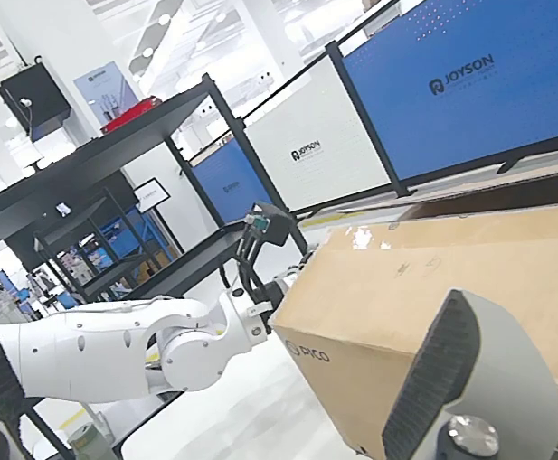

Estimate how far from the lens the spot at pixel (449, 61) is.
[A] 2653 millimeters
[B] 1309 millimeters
A

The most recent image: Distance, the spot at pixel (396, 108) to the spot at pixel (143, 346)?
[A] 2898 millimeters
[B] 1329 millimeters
A

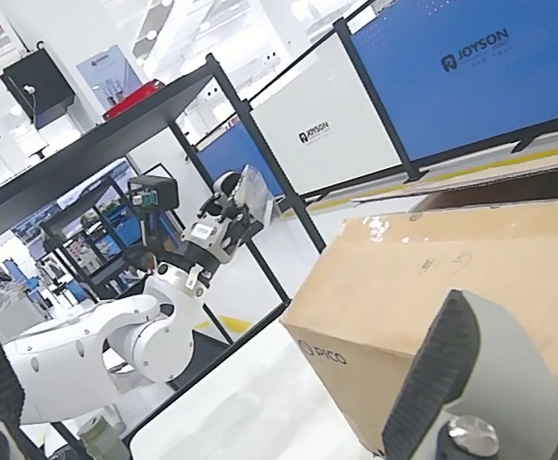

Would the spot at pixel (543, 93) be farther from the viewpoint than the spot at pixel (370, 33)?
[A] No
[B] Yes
A

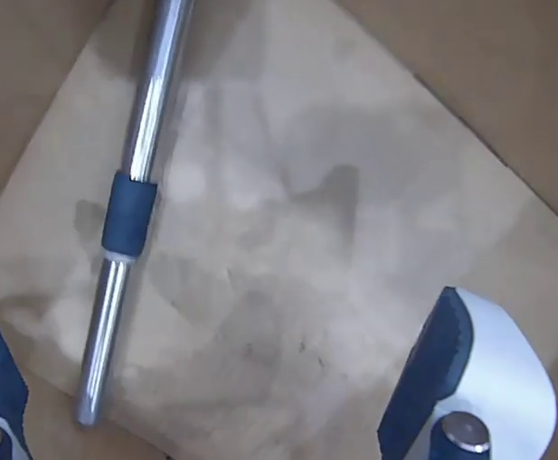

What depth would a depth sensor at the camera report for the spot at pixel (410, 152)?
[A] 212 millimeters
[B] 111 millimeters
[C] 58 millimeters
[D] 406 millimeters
A

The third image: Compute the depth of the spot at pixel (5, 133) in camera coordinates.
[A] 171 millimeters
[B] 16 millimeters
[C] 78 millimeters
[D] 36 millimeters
A

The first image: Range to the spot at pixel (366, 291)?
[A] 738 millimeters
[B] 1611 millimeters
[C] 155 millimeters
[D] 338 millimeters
D

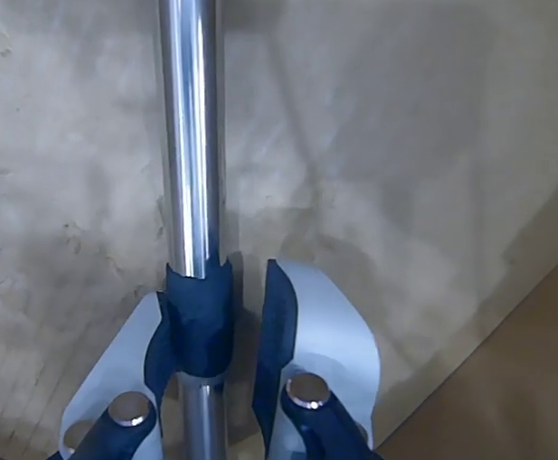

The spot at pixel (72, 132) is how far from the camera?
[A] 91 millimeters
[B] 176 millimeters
B

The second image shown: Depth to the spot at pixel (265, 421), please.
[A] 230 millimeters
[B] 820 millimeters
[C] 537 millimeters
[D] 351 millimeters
C

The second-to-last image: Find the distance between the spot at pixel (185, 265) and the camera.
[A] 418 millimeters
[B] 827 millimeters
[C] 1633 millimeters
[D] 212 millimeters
D

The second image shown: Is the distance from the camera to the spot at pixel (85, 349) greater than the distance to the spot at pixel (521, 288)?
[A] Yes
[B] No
A

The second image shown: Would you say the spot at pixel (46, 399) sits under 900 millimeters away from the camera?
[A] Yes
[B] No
A

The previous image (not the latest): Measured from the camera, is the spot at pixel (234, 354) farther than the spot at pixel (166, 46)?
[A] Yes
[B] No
A

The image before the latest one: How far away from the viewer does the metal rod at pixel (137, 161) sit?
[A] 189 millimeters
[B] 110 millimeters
A

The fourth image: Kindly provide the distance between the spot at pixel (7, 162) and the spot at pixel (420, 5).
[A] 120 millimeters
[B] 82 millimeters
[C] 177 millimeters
C

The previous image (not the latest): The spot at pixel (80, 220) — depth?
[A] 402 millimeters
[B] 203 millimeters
B

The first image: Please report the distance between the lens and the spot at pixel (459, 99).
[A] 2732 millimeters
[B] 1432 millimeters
A

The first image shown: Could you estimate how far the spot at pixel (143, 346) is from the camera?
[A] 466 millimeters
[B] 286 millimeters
A

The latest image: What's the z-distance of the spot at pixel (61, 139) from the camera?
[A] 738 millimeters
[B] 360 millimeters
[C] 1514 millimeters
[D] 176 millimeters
D

